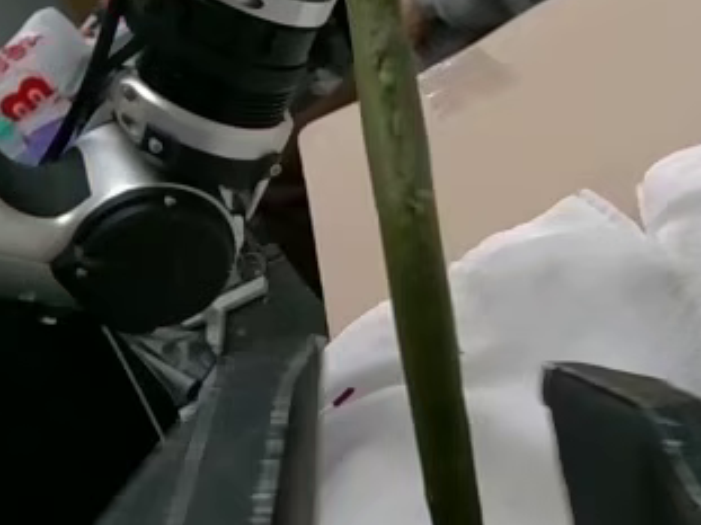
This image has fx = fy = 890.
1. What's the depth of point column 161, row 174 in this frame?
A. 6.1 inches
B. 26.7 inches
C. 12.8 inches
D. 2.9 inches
C. 12.8 inches
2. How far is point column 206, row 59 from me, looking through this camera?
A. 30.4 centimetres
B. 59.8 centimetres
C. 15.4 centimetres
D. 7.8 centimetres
A. 30.4 centimetres
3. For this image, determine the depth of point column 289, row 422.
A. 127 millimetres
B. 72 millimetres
B. 72 millimetres
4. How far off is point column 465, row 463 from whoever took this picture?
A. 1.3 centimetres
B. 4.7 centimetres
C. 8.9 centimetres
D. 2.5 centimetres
C. 8.9 centimetres
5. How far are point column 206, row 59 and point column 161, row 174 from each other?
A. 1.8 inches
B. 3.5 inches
A. 1.8 inches
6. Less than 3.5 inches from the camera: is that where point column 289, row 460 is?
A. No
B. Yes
B. Yes
